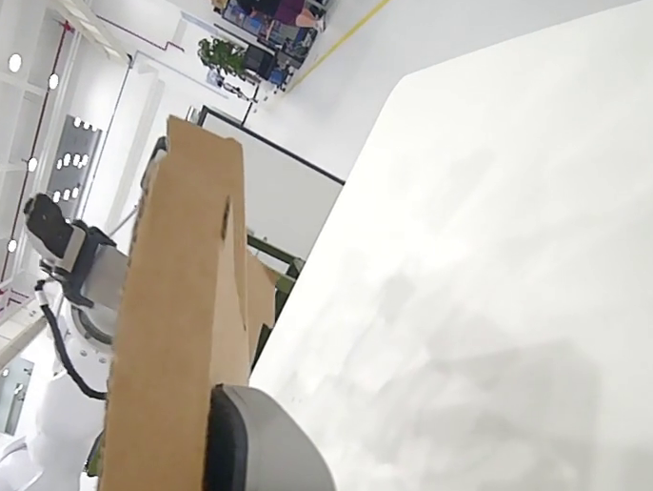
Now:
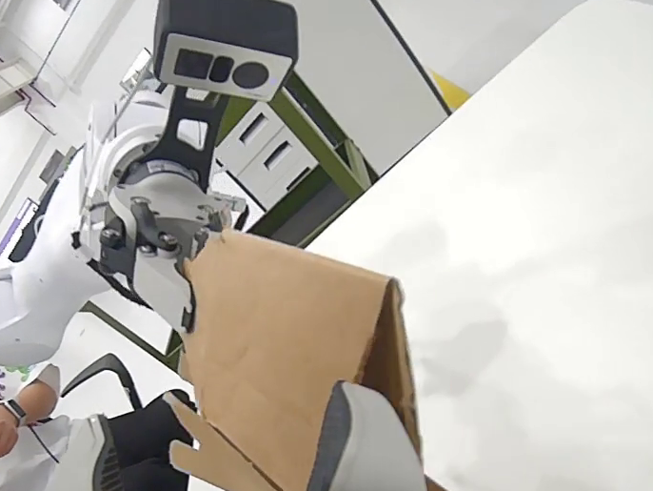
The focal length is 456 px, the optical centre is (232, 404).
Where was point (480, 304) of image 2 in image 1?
[379, 335]
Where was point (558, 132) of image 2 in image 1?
[400, 182]
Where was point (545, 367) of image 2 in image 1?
[432, 362]
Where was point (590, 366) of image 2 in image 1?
[461, 345]
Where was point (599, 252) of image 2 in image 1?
[445, 254]
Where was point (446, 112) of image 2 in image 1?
hidden
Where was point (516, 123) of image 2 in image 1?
[373, 191]
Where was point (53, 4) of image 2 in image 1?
hidden
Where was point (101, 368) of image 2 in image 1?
out of view
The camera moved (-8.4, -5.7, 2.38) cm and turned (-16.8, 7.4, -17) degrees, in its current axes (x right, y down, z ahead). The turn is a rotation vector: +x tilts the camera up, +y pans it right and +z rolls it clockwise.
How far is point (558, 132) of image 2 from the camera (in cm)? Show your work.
In image 1: (400, 182)
Lens distortion: too large to triangulate
Depth: about 34.8 cm
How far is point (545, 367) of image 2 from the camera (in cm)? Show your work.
In image 1: (432, 362)
Lens distortion: too large to triangulate
Depth: about 27.1 cm
